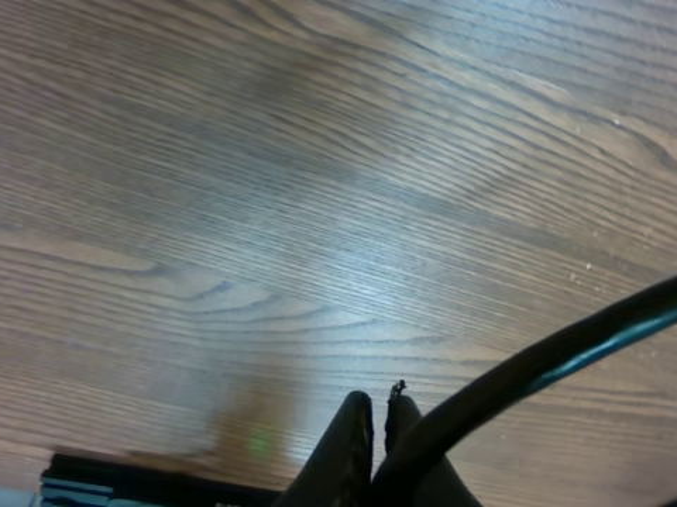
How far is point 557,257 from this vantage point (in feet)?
0.85

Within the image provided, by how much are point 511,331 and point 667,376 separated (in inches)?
5.12

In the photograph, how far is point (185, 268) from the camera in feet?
0.92

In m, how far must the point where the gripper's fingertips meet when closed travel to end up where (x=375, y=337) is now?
0.21

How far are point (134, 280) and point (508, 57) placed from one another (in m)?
0.24

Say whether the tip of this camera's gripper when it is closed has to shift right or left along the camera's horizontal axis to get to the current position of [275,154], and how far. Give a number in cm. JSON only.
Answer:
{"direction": "left", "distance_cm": 4.0}

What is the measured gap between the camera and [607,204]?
0.24 metres

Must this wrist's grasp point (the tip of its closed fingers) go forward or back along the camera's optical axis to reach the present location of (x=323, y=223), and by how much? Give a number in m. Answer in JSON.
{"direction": "forward", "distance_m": 0.163}

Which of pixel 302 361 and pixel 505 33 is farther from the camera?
pixel 302 361

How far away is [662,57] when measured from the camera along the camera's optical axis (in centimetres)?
20.0

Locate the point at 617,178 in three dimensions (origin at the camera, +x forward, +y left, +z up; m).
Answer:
(0.233, -0.150, 0.041)

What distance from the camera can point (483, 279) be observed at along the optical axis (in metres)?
0.27

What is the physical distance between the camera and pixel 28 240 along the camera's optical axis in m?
0.28

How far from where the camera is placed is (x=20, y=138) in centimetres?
24.4

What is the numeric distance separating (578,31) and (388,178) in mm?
112

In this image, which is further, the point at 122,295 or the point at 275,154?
the point at 122,295

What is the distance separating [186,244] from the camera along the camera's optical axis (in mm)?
271

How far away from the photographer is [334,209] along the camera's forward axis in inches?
9.97

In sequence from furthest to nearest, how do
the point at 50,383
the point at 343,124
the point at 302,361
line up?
the point at 50,383 > the point at 302,361 > the point at 343,124

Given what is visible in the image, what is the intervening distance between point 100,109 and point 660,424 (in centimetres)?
43.2

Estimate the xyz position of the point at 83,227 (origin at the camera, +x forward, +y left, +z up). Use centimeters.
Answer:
(26.9, 14.1, 1.4)

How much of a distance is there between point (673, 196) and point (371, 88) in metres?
0.18

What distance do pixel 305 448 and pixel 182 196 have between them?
0.728ft

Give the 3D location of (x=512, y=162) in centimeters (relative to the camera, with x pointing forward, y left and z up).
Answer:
(23.2, -9.1, 4.8)

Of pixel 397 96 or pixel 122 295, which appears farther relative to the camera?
pixel 122 295

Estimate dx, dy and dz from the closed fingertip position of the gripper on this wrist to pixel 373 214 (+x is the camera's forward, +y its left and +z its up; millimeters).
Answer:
(158, -11, 55)

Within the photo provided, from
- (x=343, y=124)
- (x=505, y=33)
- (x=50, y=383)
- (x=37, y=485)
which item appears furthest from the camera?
(x=37, y=485)
